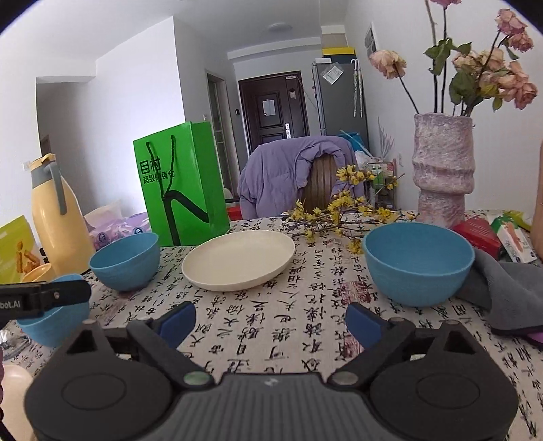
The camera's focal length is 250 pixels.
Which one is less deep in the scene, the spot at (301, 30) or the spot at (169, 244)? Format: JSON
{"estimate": "spot at (169, 244)"}

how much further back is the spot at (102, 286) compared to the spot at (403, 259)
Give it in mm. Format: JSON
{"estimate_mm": 96}

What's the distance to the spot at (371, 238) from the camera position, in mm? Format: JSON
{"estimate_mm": 321}

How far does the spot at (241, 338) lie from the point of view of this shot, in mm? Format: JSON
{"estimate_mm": 282}

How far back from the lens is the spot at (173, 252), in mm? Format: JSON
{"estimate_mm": 538}

